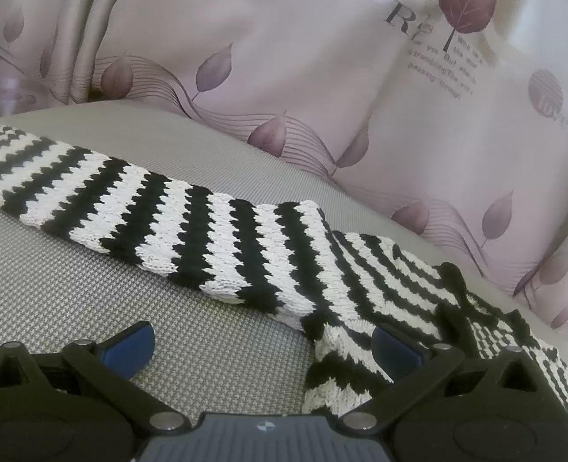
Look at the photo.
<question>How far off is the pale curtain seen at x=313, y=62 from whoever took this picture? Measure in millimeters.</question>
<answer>approximately 439 mm</answer>
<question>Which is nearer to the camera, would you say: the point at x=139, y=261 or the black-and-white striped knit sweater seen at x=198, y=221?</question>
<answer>the point at x=139, y=261</answer>
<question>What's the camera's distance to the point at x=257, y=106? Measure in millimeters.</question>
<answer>approximately 485 mm</answer>
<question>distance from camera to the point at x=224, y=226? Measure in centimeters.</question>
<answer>approximately 25.3 cm</answer>
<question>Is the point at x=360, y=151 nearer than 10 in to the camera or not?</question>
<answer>no</answer>
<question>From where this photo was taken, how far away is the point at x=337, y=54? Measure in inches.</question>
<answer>approximately 16.8 in</answer>
